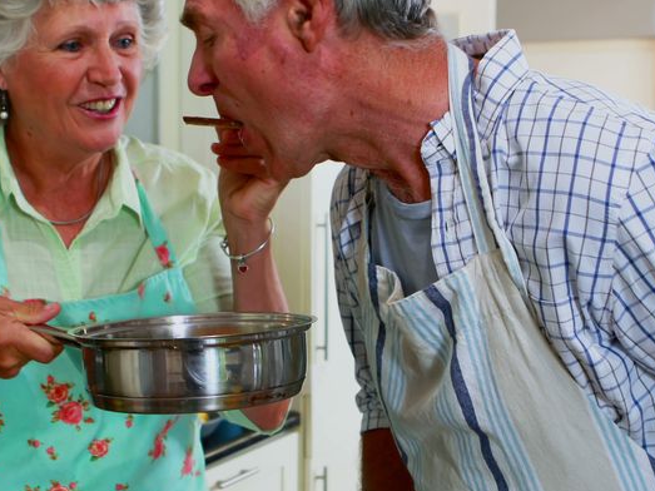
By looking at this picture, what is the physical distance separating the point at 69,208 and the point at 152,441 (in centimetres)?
35

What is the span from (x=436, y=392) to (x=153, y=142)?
6.06 feet

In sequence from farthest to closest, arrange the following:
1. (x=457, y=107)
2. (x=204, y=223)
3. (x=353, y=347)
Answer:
(x=204, y=223) > (x=353, y=347) > (x=457, y=107)

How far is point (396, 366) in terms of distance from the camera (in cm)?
123

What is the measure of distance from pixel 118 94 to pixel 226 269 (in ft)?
1.06

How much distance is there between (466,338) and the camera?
1099mm

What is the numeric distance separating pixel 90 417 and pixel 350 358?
1571 mm

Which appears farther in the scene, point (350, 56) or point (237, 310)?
point (237, 310)

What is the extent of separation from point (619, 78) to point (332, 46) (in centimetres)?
569

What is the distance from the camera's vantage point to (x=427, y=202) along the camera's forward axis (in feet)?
3.75

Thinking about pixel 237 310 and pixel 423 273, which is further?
pixel 237 310

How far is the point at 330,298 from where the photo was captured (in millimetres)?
2921

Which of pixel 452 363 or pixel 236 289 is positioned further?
pixel 236 289

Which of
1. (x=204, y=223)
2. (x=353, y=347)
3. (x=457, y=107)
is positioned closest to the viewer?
(x=457, y=107)

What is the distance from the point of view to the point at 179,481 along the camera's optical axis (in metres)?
1.60

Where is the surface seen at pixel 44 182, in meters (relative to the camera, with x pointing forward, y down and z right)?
(1.57, -0.09, -0.40)

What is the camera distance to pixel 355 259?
1.29 meters

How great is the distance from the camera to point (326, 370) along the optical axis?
115 inches

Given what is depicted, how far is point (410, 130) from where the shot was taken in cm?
108

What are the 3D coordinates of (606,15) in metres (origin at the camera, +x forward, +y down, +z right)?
(6.36, -1.33, 1.61)

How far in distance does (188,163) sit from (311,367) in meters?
1.22

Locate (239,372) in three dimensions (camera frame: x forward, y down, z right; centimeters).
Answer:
(121, 14, -10)

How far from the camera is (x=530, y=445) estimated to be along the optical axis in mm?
1116
